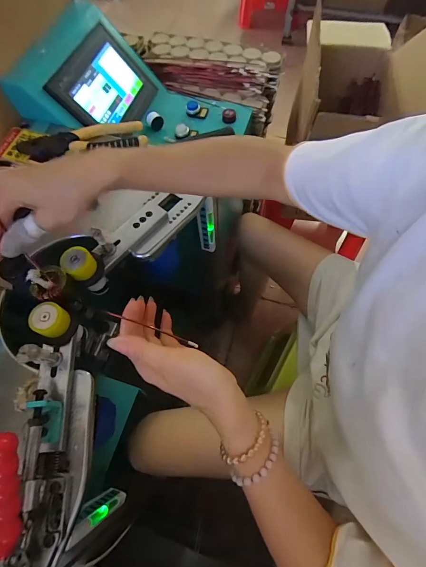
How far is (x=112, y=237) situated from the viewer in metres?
0.407

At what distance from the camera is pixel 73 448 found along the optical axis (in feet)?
1.033

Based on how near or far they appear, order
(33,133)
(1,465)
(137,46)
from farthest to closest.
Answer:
(137,46), (33,133), (1,465)

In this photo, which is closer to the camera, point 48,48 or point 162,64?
point 48,48

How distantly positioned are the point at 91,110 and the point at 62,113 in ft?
0.179

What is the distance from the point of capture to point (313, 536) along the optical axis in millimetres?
274

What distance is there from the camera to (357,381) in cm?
32.3

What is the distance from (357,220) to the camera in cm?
30.8

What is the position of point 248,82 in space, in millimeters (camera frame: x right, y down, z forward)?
(83, -472, 710)

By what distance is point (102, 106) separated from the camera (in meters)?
0.561

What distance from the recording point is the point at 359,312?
33.4 centimetres

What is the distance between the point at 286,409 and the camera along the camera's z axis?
1.752 ft

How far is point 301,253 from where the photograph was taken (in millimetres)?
693

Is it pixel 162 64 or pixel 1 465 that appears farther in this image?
pixel 162 64

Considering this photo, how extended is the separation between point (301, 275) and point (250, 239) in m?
0.162

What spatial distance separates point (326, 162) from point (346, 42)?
842 mm

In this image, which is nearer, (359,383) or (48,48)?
(359,383)

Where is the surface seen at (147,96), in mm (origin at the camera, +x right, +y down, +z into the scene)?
(-137, -390, 631)

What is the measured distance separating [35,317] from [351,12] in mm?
2599

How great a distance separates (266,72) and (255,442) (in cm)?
80.4

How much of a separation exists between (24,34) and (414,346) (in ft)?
2.618

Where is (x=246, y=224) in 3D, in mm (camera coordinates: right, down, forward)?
(86, -151, 775)

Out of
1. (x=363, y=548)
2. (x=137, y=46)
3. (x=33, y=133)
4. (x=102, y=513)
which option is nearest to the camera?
(x=363, y=548)
